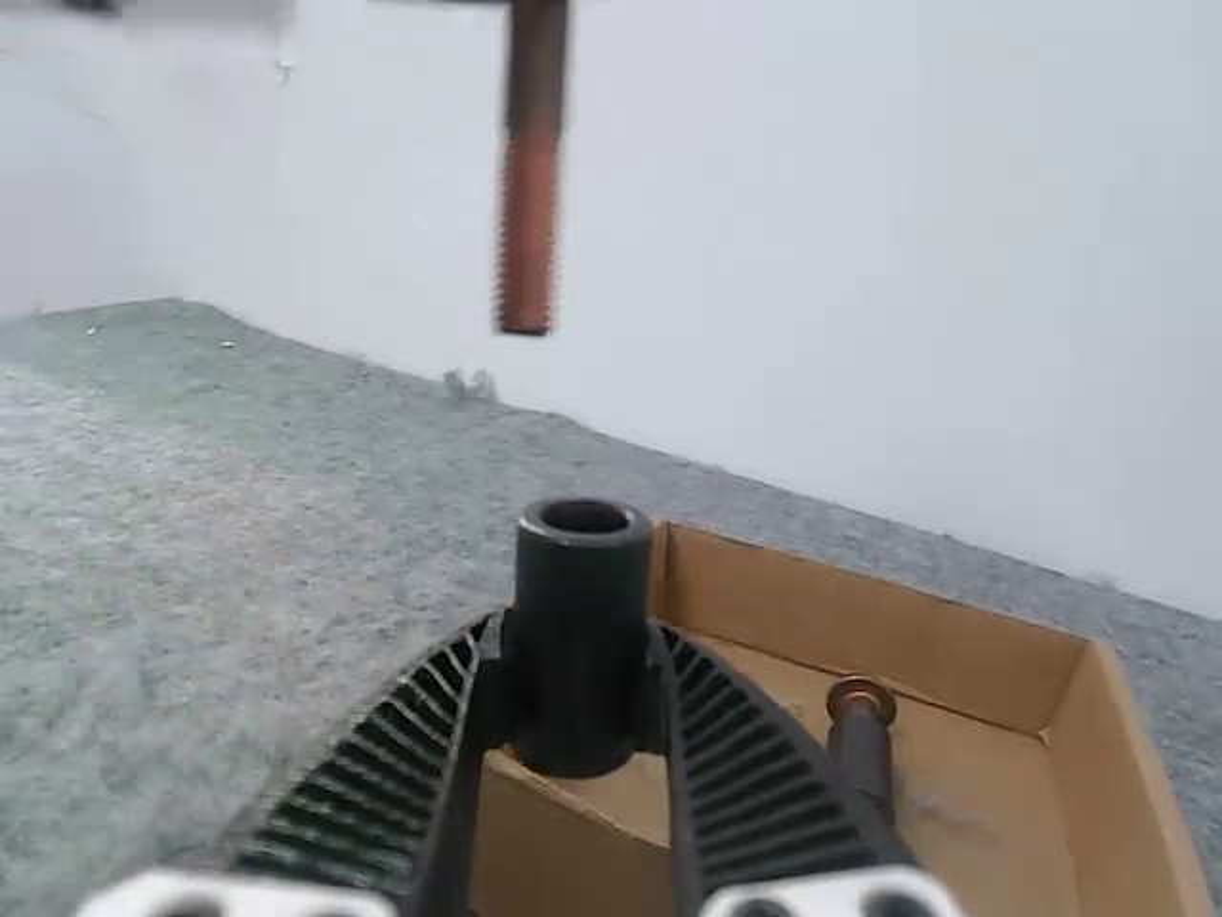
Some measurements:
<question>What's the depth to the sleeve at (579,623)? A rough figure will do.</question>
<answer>Around 4 in.</answer>
